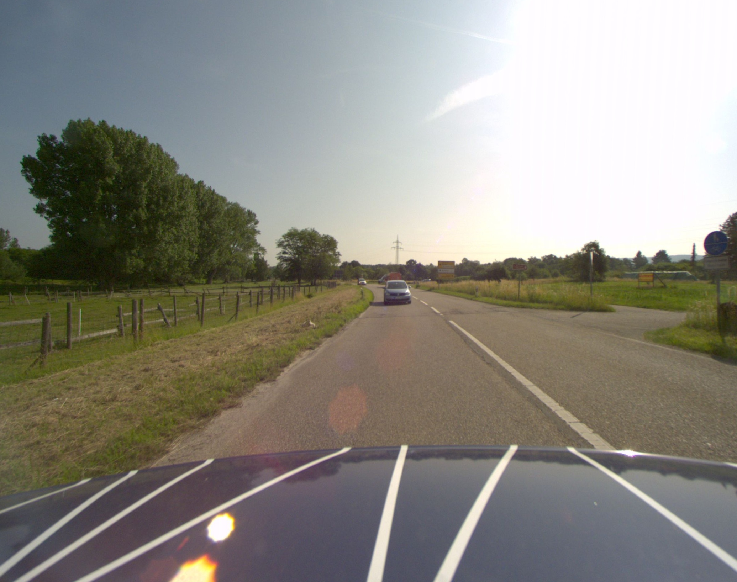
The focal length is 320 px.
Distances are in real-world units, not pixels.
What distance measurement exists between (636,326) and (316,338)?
31.8 feet

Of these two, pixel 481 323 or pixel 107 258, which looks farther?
pixel 107 258

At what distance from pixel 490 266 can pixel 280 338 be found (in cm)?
4987

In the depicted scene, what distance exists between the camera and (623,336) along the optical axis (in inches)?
311

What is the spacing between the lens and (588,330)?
8884 millimetres

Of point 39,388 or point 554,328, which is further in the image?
point 554,328

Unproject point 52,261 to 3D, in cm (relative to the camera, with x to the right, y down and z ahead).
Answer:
(-5651, -538, 6623)

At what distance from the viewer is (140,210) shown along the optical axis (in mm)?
64189

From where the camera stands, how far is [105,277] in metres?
83.7

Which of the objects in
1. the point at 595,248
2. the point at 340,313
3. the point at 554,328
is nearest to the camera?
the point at 554,328

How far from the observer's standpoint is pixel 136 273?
7250 centimetres

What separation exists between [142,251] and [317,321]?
67.8m

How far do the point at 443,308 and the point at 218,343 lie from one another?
1046 centimetres

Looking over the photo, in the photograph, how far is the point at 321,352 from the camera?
8013 millimetres

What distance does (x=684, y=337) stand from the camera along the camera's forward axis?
6.80 metres

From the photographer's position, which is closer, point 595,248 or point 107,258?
point 595,248

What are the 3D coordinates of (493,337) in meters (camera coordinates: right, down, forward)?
(3.52, 1.28, 8.60)

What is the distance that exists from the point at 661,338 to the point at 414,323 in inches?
288

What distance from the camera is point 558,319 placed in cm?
1146

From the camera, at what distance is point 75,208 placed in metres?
62.8

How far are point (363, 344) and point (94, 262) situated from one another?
293ft

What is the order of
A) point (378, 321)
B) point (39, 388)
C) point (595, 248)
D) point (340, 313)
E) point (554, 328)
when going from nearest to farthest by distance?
1. point (39, 388)
2. point (554, 328)
3. point (378, 321)
4. point (340, 313)
5. point (595, 248)

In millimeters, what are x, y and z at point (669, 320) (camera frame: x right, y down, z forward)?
(10383, 1026, 9976)
